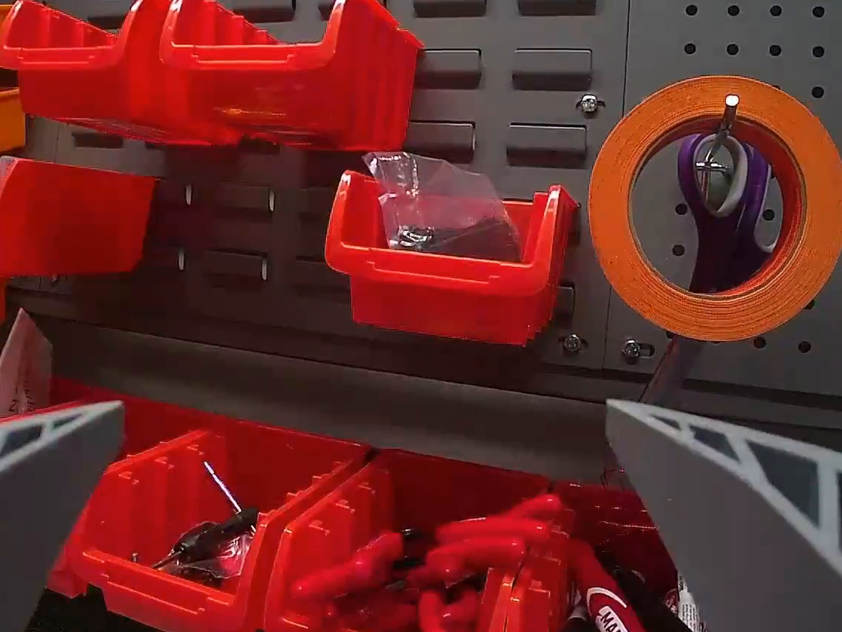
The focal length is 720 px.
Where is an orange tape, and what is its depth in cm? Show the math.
Pixel: (798, 149)
Endpoints: (717, 76), (717, 340)
Span in pixels = 340 - 76 = 264 px
True span ≈ 11.6 cm
Distance from the camera = focal length × true span / span in pixels = 720 × 11.6 / 264 = 31.6 cm
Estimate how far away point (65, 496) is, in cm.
9.2
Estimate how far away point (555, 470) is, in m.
0.45
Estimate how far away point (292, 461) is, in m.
0.46
